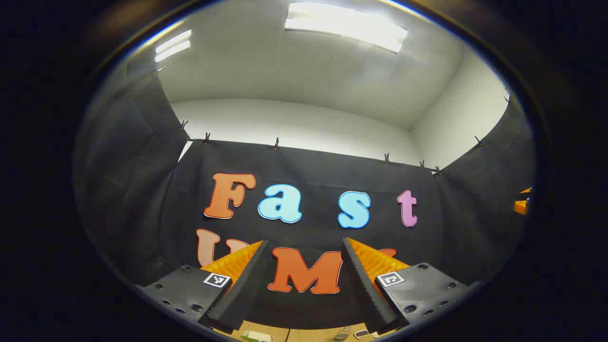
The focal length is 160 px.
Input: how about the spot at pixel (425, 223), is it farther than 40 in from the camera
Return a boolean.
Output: false
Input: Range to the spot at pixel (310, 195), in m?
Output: The depth is 0.659 m.
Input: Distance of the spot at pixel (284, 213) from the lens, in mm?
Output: The camera is 600 mm from the spot at pixel (284, 213).
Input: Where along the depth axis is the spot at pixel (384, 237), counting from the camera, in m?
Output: Roughly 0.543 m.
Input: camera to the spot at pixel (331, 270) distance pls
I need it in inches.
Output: It's roughly 19.2 in from the lens.
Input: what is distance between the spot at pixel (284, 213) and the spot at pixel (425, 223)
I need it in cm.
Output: Looks like 73.8 cm.
